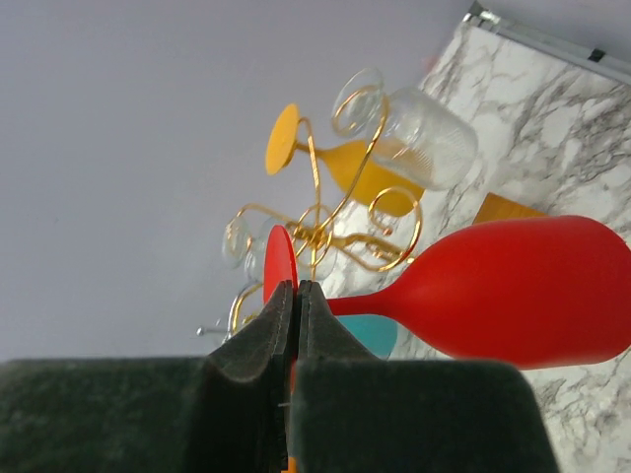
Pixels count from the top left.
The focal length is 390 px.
Which object lies further away from the lens, pixel x=5, y=218 or pixel x=597, y=447? Answer: pixel x=5, y=218
Find the depth of pixel x=254, y=210. Give it in centimeters. Digits only. Answer: 77.6
which one is more distant pixel x=47, y=293 or pixel x=78, y=453 Answer: pixel x=47, y=293
